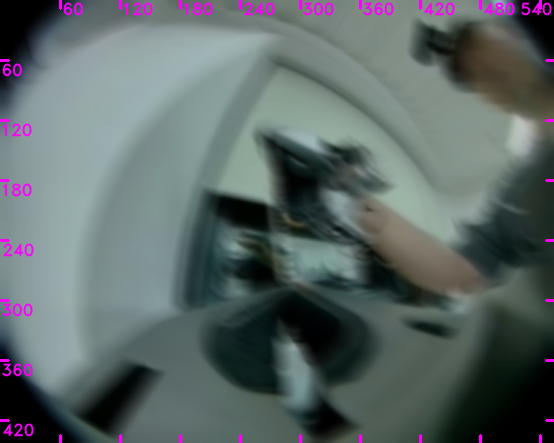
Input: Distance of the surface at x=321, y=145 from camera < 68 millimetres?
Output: No
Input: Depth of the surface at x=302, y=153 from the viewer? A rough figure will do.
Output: Maybe 164 millimetres.
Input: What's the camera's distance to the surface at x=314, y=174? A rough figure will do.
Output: 191 millimetres or so.
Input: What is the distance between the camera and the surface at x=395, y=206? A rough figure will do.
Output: The depth is 541 millimetres.
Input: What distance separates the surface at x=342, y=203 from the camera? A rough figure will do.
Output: Roughly 163 millimetres.
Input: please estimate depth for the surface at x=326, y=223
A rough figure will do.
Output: Approximately 173 millimetres.
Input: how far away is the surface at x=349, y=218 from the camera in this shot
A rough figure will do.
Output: 163 millimetres from the camera.
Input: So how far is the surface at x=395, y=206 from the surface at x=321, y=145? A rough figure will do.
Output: I'd say 647 millimetres.
